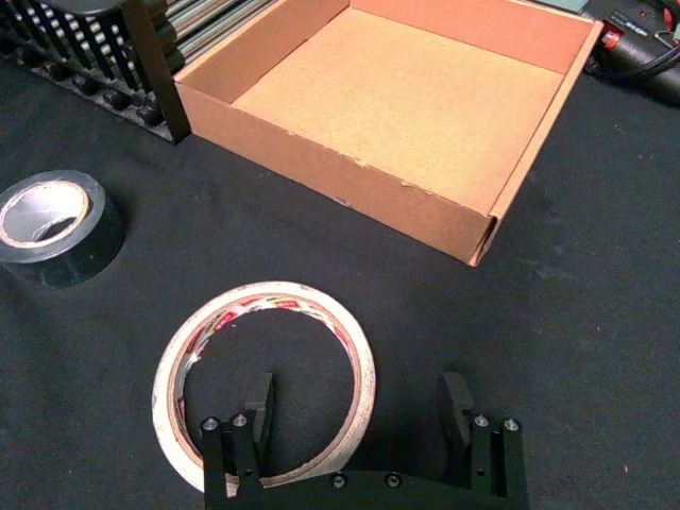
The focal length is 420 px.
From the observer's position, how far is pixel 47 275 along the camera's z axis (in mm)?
200

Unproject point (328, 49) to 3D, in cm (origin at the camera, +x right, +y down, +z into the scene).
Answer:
(-1.1, -16.7, 32.9)

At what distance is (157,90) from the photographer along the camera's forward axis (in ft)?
0.785

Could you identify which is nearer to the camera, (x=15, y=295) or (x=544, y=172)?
(x=15, y=295)

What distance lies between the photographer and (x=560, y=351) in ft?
0.625

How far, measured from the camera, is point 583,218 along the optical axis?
234 mm

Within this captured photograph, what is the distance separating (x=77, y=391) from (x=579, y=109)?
0.342m

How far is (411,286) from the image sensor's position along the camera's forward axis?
209 millimetres

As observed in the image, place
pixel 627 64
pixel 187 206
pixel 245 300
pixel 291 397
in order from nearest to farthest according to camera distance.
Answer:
1. pixel 291 397
2. pixel 245 300
3. pixel 187 206
4. pixel 627 64

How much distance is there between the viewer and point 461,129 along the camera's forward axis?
0.276 m

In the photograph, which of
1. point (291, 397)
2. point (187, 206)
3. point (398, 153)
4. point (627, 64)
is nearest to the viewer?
point (291, 397)

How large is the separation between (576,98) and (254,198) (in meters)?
0.238

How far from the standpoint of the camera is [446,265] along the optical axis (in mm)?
216

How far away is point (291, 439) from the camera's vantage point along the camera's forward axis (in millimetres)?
171

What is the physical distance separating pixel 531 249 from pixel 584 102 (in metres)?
0.146

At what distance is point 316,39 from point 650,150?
0.833 ft

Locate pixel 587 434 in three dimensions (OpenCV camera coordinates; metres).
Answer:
(0.101, 0.071, 0.171)

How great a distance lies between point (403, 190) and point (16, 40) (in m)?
0.313

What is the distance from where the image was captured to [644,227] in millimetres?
230

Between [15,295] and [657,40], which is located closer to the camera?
[15,295]

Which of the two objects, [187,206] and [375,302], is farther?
[187,206]

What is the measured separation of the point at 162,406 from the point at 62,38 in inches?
10.46

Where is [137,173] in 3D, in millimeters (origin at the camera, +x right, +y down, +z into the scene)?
(-125, -53, 254)
